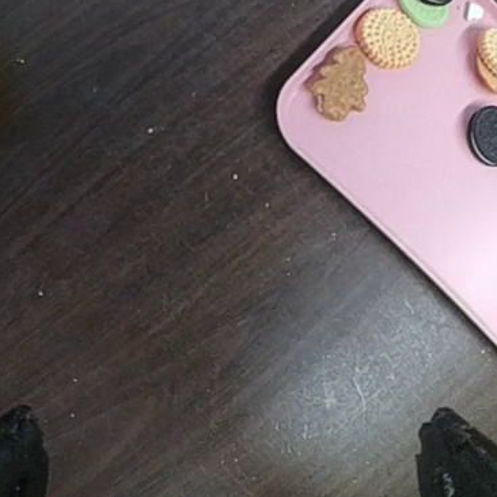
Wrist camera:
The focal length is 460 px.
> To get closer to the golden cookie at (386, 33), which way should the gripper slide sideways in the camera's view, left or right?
Right.
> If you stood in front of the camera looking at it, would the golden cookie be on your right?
No.
